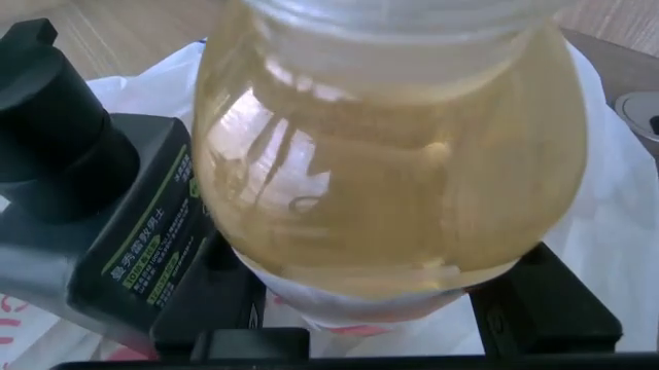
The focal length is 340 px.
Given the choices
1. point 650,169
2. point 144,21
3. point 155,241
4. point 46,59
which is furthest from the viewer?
point 144,21

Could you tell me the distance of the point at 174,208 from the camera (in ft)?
0.346

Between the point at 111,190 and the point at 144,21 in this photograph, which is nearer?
the point at 111,190

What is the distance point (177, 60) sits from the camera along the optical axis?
0.555ft

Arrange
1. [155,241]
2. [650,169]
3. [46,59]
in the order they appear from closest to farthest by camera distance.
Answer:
[46,59]
[155,241]
[650,169]

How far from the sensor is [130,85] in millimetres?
157

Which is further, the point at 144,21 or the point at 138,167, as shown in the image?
the point at 144,21

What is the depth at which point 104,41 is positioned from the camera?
1.328 feet

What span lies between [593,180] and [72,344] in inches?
9.88

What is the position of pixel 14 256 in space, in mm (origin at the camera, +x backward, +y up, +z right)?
(-82, -19, -78)

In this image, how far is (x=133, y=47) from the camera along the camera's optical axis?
38.9 centimetres

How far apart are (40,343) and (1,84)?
0.441 feet

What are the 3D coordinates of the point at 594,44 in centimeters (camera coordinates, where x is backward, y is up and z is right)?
(-32.1, 13.3, 26.0)

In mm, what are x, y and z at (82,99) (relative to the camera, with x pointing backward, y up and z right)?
(-81, 20, -60)

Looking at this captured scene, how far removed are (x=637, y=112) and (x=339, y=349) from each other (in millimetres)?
294

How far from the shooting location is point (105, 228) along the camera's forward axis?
0.276 feet

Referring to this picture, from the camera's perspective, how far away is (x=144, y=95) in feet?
0.520

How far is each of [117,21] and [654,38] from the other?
597 millimetres

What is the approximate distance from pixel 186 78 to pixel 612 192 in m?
0.204

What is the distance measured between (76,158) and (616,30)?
430 millimetres

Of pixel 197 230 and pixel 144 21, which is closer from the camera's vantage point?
pixel 197 230

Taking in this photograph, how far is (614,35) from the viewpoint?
31.5 cm

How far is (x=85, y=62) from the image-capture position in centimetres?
37.2
